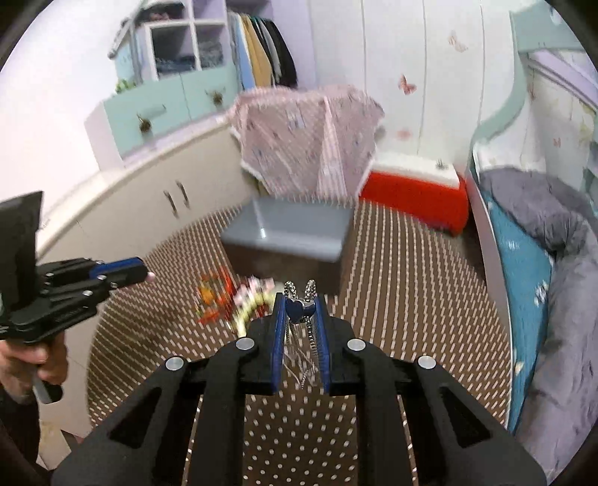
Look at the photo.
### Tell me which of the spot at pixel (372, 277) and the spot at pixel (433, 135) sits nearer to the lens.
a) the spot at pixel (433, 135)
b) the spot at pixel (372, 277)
b)

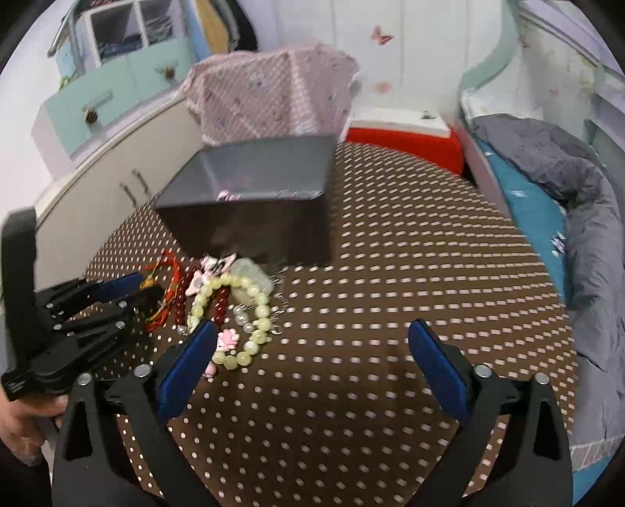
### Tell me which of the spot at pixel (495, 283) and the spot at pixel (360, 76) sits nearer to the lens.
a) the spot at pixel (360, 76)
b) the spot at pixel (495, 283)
b)

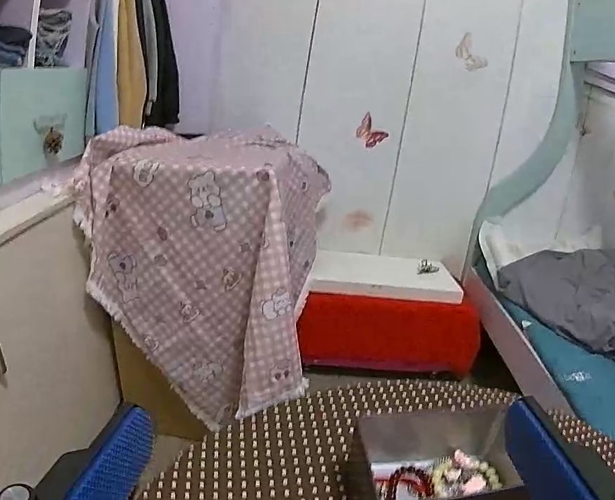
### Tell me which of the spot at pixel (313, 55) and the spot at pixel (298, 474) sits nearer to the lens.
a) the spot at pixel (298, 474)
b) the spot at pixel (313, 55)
a)

